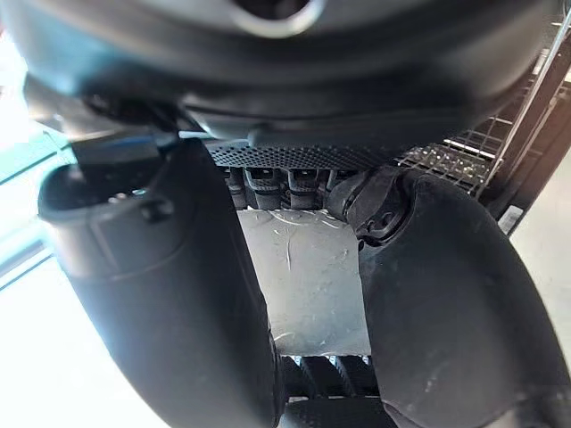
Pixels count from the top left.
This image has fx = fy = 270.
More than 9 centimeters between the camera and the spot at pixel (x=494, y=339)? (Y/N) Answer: N.
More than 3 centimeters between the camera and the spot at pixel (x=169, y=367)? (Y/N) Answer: Y.
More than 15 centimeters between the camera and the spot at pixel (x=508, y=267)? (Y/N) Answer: N.
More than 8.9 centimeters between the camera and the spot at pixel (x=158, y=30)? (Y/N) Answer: N.
